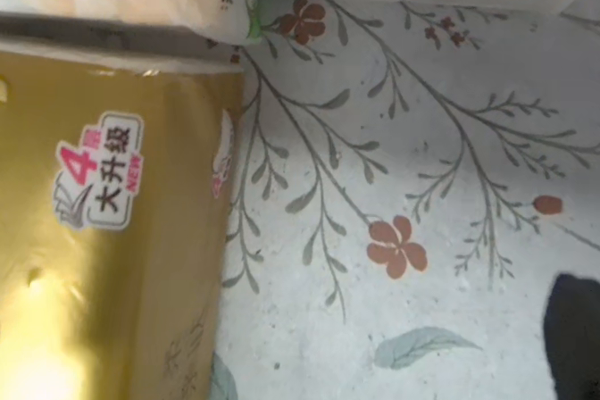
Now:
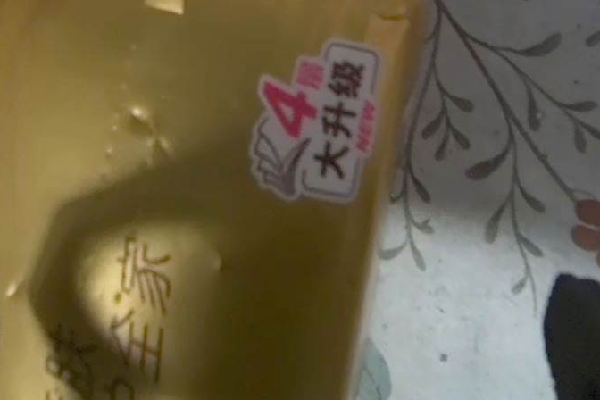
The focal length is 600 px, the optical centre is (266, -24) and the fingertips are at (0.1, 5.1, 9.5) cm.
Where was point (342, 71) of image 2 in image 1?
[114, 134]
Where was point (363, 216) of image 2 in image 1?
[136, 240]
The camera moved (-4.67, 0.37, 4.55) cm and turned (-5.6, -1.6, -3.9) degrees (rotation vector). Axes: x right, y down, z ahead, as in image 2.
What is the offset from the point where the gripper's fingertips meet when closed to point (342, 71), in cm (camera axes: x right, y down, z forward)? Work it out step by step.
Match in image 1: (114, 134)
Lens distortion: small
With the camera's turn undone = (114, 134) rotated by (5.6, 1.6, 3.9) degrees = (126, 62)
Shift in x = 126 − 342 = -216 px
Pixels from centre = 126 − 266 = -140 px
Depth = (focal length × move right − pixels from centre × move ahead) ÷ shift = (600 × (-4.67) − (-140) × 4.55) ÷ (-216) = (-2802 − (-637)) ÷ (-216) = -2165 ÷ (-216) = 10.0 cm
Right of the camera = (x − centre x) × depth ÷ focal length = (342 − 266) × 10.0 ÷ 600 = 1.3 cm
Down from the camera = (y − centre y) × depth ÷ focal length = (71 − (-24)) × 10.0 ÷ 600 = 1.6 cm
Offset = (right, down, depth) − fingertips = (1.3, 1.6, 10.0) − (0.1, 5.1, 9.5) = (1.2, -3.5, 0.5) cm
Between the fingers? no
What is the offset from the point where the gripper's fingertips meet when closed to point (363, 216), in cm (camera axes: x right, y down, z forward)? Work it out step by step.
Match in image 1: (136, 240)
Lens distortion: small
With the camera's turn undone = (136, 240) rotated by (5.6, 1.6, 3.9) degrees = (143, 163)
Shift in x = 143 − 363 = -220 px
Pixels from centre = 143 − 266 = -123 px
Depth = (focal length × move right − pixels from centre × move ahead) ÷ shift = (600 × (-4.67) − (-123) × 4.55) ÷ (-220) = (-2802 − (-559.65)) ÷ (-220) = -2242.35 ÷ (-220) = 10.2 cm
Right of the camera ≈ 1.7 cm
Down from the camera ≈ 3.8 cm
Offset = (right, down, depth) − fingertips = (1.7, 3.8, 10.2) − (0.1, 5.1, 9.5) = (1.6, -1.3, 0.7) cm
Between the fingers? maybe
